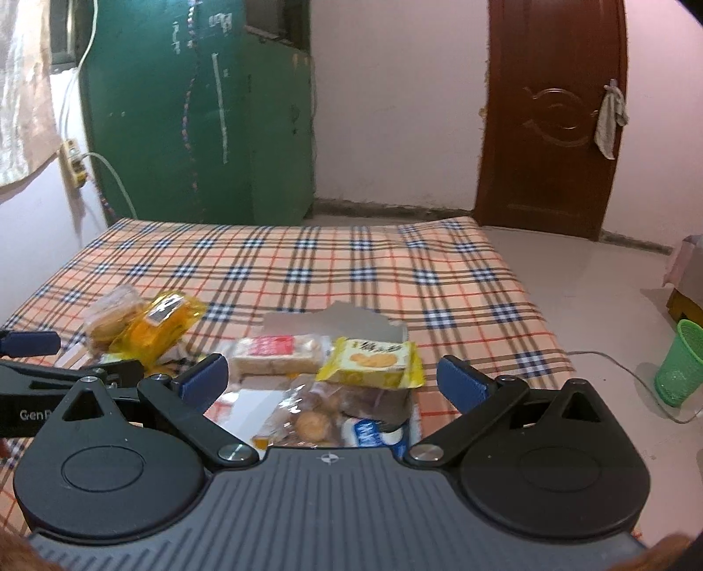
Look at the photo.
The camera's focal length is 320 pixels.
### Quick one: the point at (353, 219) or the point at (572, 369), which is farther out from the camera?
The point at (353, 219)

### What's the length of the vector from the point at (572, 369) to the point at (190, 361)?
~44.6 centimeters

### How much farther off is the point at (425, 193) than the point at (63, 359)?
~128.4 centimeters

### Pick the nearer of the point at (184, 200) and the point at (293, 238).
The point at (293, 238)

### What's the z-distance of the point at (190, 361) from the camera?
~33.6 centimeters

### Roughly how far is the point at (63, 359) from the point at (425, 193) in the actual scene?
~160.6 centimeters

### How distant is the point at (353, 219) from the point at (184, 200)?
~92.2 centimeters

